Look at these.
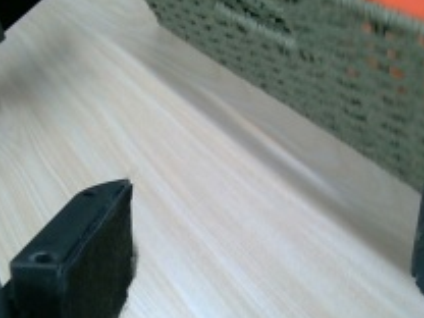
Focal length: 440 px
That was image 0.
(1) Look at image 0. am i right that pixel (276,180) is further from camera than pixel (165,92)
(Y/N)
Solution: N
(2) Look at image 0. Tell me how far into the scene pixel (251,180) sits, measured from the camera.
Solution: 29.8 centimeters
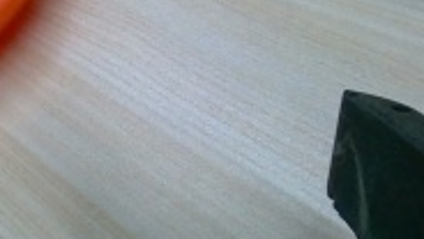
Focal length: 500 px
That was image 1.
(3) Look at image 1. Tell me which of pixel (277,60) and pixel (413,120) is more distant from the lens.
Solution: pixel (277,60)
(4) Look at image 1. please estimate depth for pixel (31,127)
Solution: 14.8 centimeters
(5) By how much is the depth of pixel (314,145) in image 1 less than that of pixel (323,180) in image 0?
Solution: 13.8 centimeters
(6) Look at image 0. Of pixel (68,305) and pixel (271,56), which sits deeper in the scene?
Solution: pixel (271,56)
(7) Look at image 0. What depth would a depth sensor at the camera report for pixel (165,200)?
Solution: 32.2 centimeters
